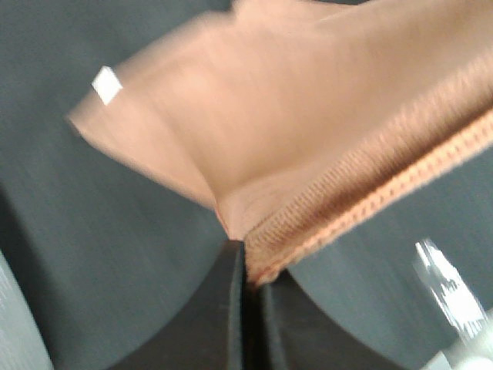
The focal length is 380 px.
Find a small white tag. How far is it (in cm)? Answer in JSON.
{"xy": [106, 85], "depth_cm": 44.6}
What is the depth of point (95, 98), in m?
0.444
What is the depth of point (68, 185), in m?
0.421
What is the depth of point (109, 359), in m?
0.386
